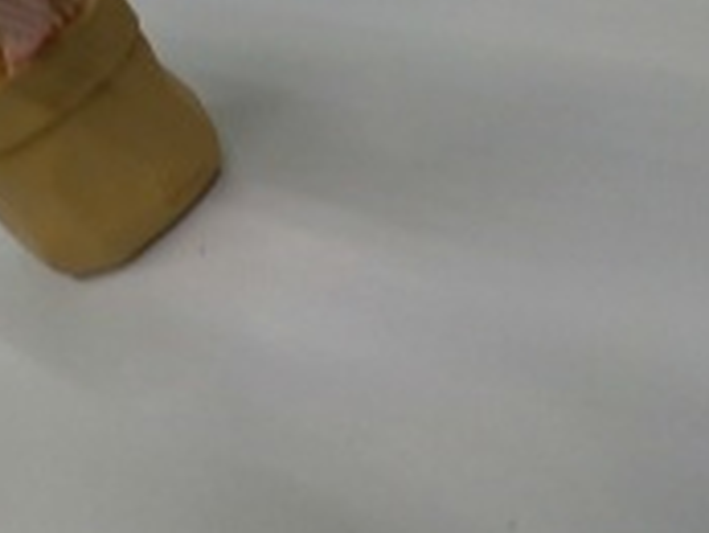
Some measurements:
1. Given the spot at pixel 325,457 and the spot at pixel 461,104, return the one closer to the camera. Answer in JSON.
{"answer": "spot at pixel 325,457"}
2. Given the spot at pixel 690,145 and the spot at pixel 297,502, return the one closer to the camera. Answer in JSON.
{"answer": "spot at pixel 297,502"}
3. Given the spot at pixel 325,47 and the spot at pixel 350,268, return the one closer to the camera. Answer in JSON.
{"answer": "spot at pixel 350,268"}
